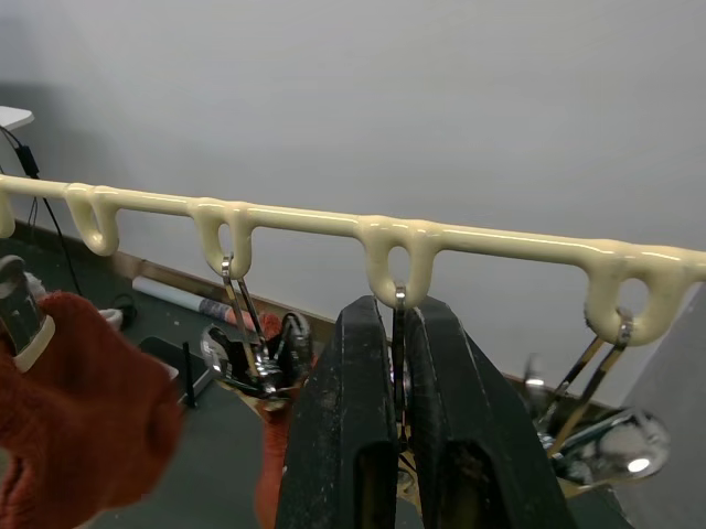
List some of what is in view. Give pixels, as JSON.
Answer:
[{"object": "metal clip", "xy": [397, 332]}]

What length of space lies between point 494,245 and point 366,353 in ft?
0.117

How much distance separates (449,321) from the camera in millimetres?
81

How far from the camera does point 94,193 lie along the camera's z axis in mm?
123

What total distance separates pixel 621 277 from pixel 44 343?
16.5 centimetres

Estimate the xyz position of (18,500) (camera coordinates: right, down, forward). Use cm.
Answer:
(-9.8, 7.0, 12.4)

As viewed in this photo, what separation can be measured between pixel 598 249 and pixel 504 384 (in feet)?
0.113

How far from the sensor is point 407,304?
9.1cm

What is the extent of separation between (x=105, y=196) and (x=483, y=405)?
0.381 ft

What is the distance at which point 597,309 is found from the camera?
0.089m

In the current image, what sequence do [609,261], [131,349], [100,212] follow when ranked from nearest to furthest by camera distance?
1. [609,261]
2. [100,212]
3. [131,349]

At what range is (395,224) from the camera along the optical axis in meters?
0.089

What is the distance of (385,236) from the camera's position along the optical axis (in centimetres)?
9.0

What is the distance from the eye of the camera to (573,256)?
8.3 centimetres

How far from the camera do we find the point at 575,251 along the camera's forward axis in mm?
83

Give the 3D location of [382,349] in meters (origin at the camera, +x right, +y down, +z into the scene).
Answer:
(0.005, 0.015, 0.075)

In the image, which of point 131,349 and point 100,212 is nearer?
point 100,212
